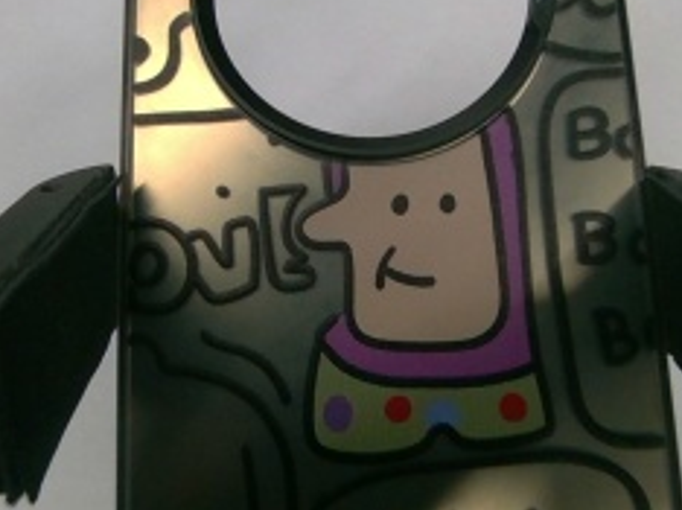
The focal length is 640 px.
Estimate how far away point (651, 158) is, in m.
0.195
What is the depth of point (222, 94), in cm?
9.0
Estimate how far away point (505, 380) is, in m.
0.081
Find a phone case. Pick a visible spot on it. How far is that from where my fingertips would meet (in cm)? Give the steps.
Where the fingertips would meet: pixel (363, 205), depth: about 11.4 cm
Phone case: pixel (392, 357), depth: about 8.2 cm
Ahead = object depth - fingertip depth = 8.2 - 11.4 = -3.2 cm
Right of the fingertips: about 0.1 cm
Down from the fingertips: about 1.8 cm
Distance = sqrt(ahead^2 + right^2 + down^2) = sqrt((-3.2)^2 + 0.1^2 + 1.8^2) = 3.7 cm
